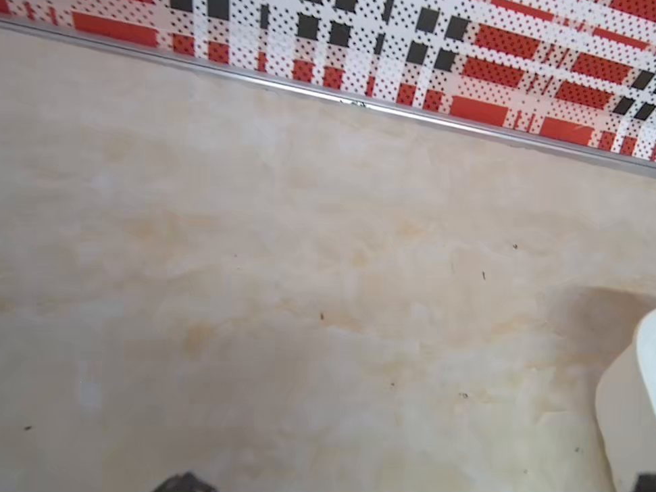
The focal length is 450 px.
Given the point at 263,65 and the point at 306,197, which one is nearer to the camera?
the point at 306,197

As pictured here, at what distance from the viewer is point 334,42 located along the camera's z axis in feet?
1.457

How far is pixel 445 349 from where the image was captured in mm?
289

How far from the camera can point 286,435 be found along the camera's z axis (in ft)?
0.814

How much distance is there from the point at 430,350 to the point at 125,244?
200mm

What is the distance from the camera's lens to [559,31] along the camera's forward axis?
0.408 metres

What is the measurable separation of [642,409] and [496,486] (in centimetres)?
8.8

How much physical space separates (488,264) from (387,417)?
0.479 feet

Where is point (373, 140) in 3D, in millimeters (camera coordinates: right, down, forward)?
(46, -91, 421)

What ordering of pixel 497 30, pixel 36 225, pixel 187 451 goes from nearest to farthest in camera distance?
pixel 187 451
pixel 36 225
pixel 497 30

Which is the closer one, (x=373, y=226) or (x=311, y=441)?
(x=311, y=441)

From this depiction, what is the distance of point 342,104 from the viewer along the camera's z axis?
17.74 inches

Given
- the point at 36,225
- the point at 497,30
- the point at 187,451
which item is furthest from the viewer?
the point at 497,30

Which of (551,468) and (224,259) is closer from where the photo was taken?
(551,468)

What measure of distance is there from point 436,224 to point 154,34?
31.4 centimetres

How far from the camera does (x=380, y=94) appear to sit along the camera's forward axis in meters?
0.474

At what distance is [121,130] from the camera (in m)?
0.373

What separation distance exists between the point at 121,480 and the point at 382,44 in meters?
0.384

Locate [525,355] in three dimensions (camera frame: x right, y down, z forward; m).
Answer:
(0.136, 0.071, 0.293)

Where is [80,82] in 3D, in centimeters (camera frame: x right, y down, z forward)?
(-18.9, -12.1, 40.1)

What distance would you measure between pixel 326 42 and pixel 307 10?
0.102 ft

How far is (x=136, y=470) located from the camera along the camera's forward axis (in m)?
0.234

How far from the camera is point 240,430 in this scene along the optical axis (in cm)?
24.7
